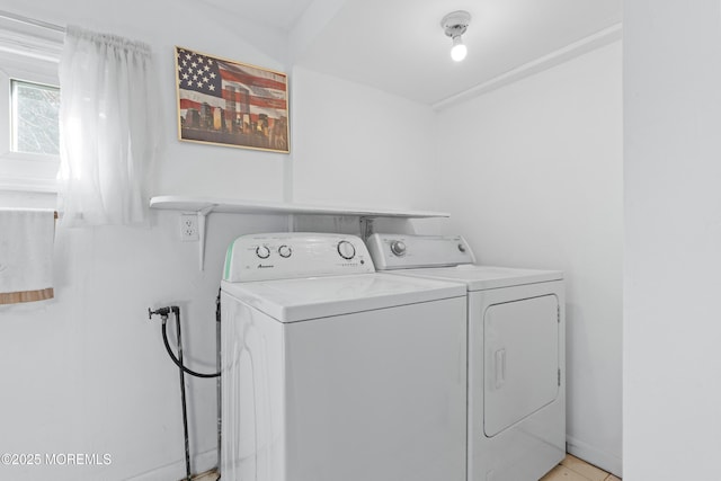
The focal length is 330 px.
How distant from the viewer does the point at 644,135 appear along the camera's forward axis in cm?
51

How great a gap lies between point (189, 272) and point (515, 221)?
1834 millimetres

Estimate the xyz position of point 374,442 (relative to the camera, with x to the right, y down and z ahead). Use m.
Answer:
(0.04, 0.60, 0.99)

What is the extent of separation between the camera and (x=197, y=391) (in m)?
1.60

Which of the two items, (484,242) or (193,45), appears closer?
(193,45)

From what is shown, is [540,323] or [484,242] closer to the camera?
[540,323]

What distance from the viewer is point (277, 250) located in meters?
1.50

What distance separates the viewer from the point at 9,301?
3.85 ft

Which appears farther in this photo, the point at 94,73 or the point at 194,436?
the point at 194,436

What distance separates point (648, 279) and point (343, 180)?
5.49 ft

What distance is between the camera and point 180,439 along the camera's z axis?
5.09ft

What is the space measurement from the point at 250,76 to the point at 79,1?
0.71 meters

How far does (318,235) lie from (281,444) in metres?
0.98

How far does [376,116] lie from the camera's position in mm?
2188

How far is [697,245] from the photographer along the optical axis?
460 millimetres

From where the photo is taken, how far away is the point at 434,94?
2283 millimetres

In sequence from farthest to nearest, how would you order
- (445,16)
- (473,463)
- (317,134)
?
(317,134)
(445,16)
(473,463)

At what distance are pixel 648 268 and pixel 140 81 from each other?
1.85 metres

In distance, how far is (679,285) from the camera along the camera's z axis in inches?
18.7

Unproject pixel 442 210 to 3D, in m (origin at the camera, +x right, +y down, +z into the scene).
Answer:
(0.61, -0.23, 2.48)

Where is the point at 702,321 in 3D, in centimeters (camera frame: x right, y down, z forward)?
(47, 11, 46)

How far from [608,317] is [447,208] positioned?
1.17 m

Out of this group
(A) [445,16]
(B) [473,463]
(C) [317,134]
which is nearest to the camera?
(B) [473,463]
